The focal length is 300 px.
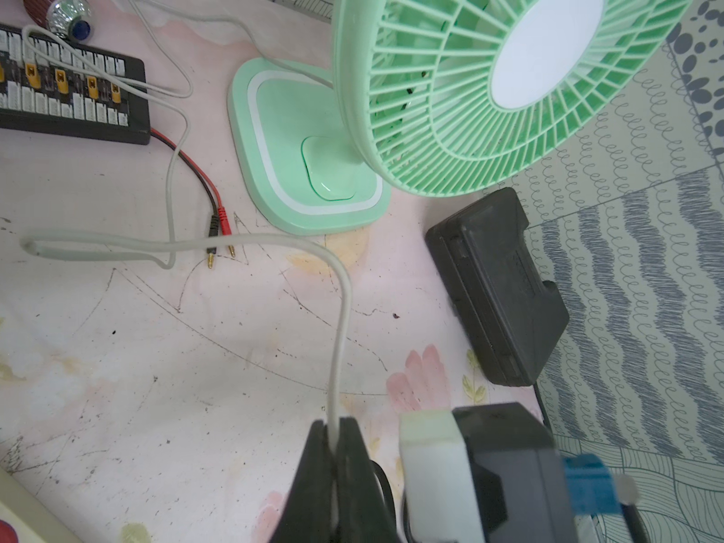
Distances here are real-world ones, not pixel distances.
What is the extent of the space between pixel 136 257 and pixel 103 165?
76mm

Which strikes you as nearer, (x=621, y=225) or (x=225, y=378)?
(x=225, y=378)

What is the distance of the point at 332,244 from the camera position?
0.354 metres

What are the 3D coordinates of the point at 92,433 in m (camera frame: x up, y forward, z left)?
(-0.104, 0.195, 0.186)

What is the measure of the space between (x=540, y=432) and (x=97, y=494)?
266 millimetres

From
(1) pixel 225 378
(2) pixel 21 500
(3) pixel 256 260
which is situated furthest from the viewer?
(3) pixel 256 260

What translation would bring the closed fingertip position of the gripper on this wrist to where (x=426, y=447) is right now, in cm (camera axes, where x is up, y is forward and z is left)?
(-0.3, 0.2, -2.9)

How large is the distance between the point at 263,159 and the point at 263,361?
0.605 feet

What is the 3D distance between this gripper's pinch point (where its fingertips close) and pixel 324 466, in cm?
2.1

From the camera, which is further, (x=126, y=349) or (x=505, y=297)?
(x=505, y=297)

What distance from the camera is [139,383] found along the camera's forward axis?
0.709 ft

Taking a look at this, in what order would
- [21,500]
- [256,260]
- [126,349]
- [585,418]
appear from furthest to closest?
[585,418]
[256,260]
[126,349]
[21,500]

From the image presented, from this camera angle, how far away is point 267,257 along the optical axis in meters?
0.300

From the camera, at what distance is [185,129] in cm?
27.1

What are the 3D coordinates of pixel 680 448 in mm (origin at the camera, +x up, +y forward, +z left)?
(-235, 485, -449)

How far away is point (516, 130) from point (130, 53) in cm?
33.4

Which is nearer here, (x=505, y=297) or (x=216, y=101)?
(x=216, y=101)

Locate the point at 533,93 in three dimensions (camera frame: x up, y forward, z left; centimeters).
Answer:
(10.2, 19.6, -10.4)

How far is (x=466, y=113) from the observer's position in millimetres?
190

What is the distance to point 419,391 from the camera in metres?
0.388

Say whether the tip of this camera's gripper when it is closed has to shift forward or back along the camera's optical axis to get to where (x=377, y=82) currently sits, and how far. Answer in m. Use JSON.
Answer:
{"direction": "forward", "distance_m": 0.063}

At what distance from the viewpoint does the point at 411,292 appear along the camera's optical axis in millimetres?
416

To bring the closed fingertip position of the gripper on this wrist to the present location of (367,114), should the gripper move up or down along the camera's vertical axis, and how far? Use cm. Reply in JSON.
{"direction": "up", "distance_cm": 13.0}

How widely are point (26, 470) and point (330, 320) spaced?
244 millimetres

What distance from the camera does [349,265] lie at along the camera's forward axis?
1.189 feet

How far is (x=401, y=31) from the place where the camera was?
14.1cm

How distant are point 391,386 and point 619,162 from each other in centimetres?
46.4
